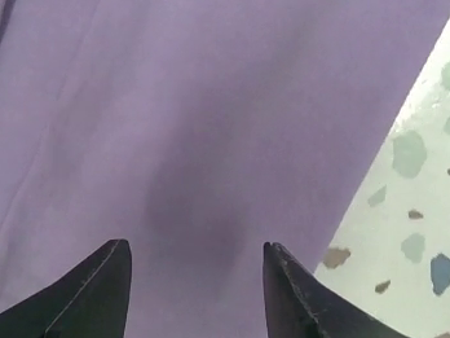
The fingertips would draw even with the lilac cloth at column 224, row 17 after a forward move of 0.064 m.
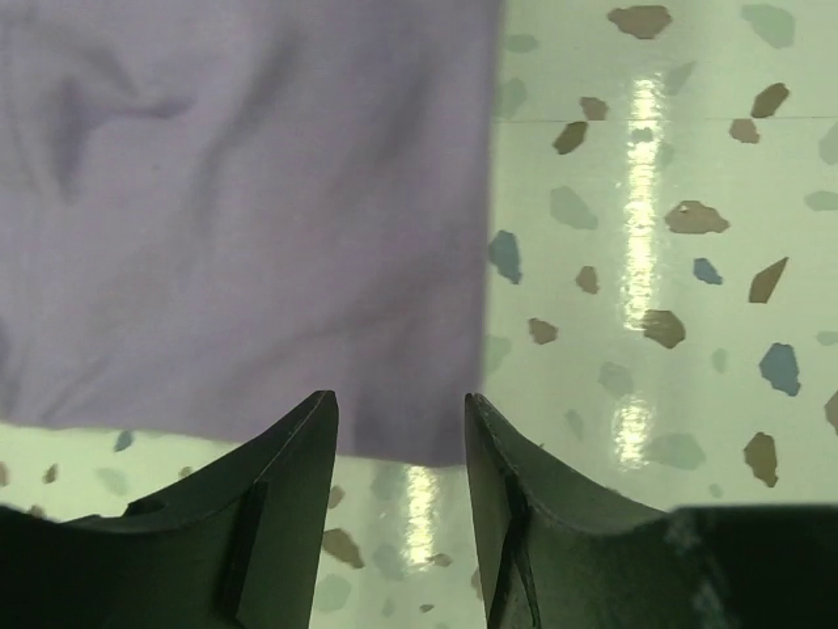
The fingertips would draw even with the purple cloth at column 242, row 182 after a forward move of 0.091 m.
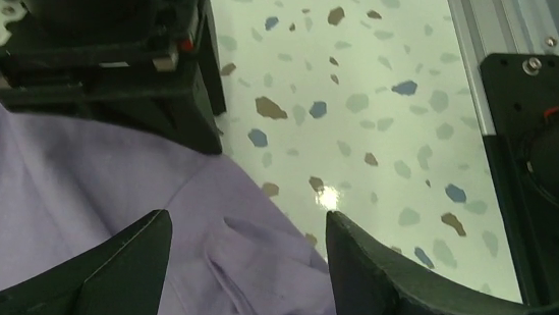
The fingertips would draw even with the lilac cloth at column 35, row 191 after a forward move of 0.074 m.
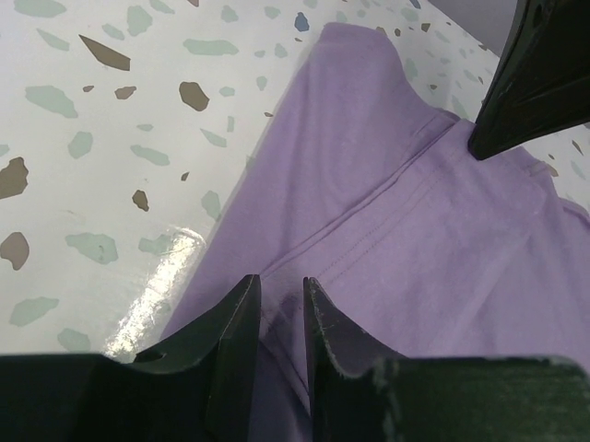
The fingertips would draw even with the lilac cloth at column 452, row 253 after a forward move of 0.046 m.
